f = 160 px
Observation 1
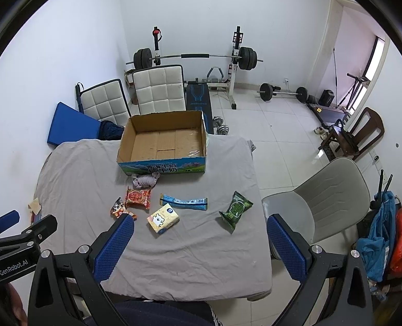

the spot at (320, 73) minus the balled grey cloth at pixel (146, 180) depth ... 136.9 centimetres.
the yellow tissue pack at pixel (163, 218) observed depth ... 46.2 centimetres.
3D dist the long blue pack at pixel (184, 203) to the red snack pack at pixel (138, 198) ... 16.0 centimetres.
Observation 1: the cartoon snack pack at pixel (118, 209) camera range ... 46.7 centimetres.
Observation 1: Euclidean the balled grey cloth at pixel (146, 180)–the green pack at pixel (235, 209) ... 32.3 centimetres.
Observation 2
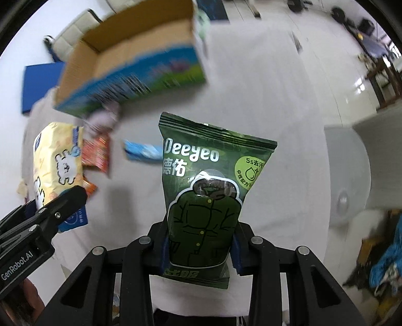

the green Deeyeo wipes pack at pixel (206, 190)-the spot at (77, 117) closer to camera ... The green Deeyeo wipes pack at pixel (206, 190).
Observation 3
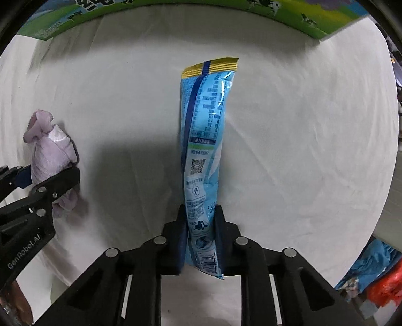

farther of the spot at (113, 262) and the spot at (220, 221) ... The spot at (220, 221).
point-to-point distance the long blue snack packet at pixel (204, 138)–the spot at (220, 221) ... 5.2 centimetres.
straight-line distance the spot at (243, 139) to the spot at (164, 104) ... 5.7 centimetres.
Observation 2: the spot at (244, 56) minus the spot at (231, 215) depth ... 8.1 centimetres.
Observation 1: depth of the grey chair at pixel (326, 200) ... 69.8 centimetres.
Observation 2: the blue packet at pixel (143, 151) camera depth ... 16.2 centimetres.
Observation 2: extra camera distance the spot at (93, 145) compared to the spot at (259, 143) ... 9.9 centimetres.
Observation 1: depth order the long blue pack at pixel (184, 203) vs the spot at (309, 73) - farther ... The spot at (309, 73).
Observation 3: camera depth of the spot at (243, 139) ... 10.2 centimetres.
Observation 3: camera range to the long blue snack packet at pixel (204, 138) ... 8.8 centimetres.
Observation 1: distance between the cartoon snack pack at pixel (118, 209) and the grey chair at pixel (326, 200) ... 102.7 centimetres.
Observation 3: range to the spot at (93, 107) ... 9.8 centimetres.
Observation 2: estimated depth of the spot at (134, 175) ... 16.0 centimetres.
